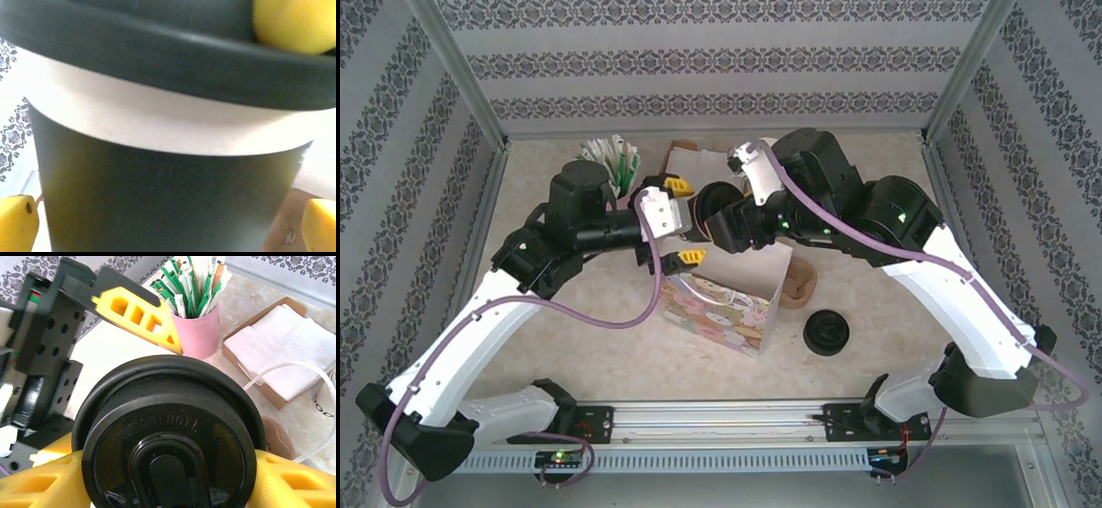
The takeout coffee seen at x=165, y=215 sits 3.3 centimeters from the gripper's fingertips.
